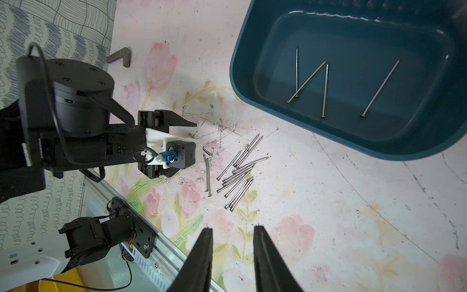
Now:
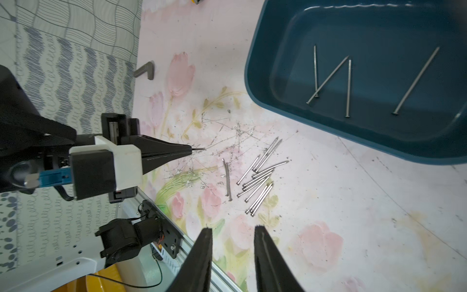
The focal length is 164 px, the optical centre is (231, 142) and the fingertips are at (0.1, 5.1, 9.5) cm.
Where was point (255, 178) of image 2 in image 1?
[236, 173]
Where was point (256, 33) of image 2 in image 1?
[243, 30]
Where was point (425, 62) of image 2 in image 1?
[388, 72]
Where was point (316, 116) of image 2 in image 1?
[296, 115]
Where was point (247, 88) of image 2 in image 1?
[231, 82]
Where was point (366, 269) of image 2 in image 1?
[333, 256]
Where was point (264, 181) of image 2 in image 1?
[244, 176]
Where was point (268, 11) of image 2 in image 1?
[255, 9]
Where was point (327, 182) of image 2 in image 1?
[303, 177]
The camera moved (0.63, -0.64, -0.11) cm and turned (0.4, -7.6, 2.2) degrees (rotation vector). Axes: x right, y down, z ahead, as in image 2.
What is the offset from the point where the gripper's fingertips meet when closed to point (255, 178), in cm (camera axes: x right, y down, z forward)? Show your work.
Match in image 1: (236, 173)
Lens distortion: small
Corrected for the turn = (236, 173) rotated by (-0.4, 7.6, -2.2) degrees = (259, 174)
Disparity in x = 259 - 255 = 4 px, too small to triangulate
Estimated depth ≈ 30.7 cm
Right of the camera ≈ 4.6 cm
Down from the camera ≈ 6.2 cm
From the fingertips = (right, down, depth) - fingertips = (4.6, 6.2, 30.7) - (0.1, 5.1, 9.5) = (4.5, 1.1, 21.2) cm
Between the fingers? no
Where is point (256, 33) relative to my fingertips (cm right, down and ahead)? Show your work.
Match in image 1: (243, 30)
Lens distortion: small
Corrected for the turn = (243, 30) rotated by (-0.4, 7.6, -2.2) degrees = (261, 29)
Disparity in x = 261 - 256 = 5 px, too small to triangulate
Estimated depth ≈ 22.5 cm
Right of the camera ≈ 3.5 cm
Down from the camera ≈ -14.0 cm
From the fingertips = (right, down, depth) - fingertips = (3.5, -14.0, 22.5) - (0.1, 5.1, 9.5) = (3.4, -19.1, 13.0) cm
Between the fingers? no
